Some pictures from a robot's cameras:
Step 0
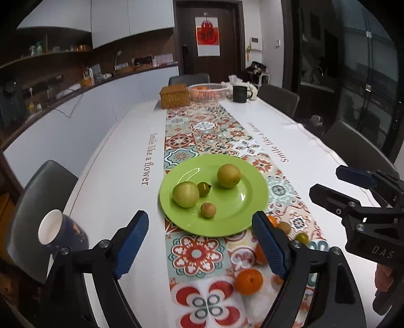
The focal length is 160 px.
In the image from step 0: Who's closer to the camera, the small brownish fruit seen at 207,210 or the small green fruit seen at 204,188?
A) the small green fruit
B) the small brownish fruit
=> B
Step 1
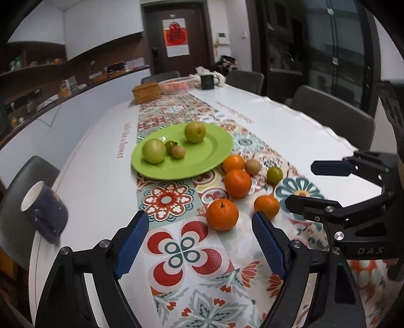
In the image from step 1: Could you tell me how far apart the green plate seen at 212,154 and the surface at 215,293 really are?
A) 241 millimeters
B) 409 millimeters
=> A
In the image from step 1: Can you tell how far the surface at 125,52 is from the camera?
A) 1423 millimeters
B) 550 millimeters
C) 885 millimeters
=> A
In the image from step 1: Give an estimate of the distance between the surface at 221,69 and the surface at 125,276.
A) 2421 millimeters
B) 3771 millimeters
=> A
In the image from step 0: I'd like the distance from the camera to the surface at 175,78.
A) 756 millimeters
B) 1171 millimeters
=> B
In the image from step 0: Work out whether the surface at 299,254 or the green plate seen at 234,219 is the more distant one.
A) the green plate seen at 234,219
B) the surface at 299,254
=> A
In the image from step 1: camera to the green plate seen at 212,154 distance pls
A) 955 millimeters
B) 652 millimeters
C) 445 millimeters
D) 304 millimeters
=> D
